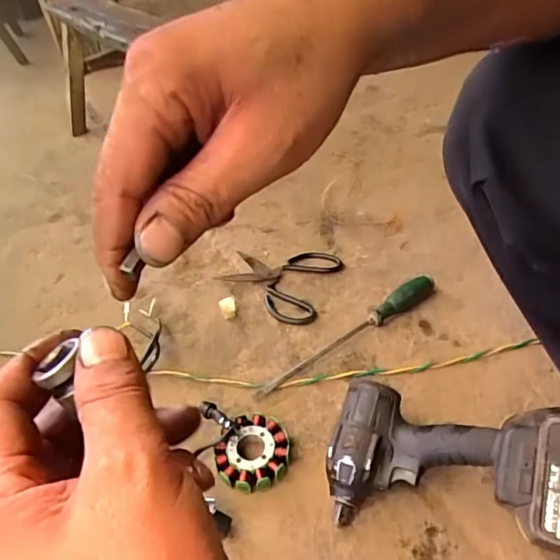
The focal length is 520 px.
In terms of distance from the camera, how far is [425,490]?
0.552 meters

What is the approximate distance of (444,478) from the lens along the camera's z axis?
1.825 feet

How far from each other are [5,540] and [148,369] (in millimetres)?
561

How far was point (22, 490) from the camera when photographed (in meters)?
0.158

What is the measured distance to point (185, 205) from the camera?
19.6 cm

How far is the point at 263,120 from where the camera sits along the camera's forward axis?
0.615 feet

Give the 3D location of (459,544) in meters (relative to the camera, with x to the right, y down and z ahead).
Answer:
(0.178, 0.261, 0.509)

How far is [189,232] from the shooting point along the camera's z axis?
0.203 m

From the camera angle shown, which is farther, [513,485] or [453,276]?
[453,276]

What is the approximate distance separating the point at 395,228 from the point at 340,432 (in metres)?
0.454

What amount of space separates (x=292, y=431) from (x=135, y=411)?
0.468m

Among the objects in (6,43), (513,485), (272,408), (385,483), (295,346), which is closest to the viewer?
(513,485)

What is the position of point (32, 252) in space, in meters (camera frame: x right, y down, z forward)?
(-0.451, -0.050, 0.938)

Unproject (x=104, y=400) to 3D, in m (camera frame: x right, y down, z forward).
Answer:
(-0.059, 0.040, 0.172)

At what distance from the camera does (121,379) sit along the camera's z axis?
0.591 feet

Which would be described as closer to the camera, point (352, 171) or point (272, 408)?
point (272, 408)

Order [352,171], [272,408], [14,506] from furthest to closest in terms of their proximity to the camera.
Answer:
[352,171] → [272,408] → [14,506]

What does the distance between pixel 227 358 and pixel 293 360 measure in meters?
0.092

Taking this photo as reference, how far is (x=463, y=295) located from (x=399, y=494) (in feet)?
1.097

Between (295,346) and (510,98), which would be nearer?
(510,98)

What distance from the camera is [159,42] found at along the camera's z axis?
0.182 metres

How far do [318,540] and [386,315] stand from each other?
12.57 inches

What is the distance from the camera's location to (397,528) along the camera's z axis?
20.70 inches
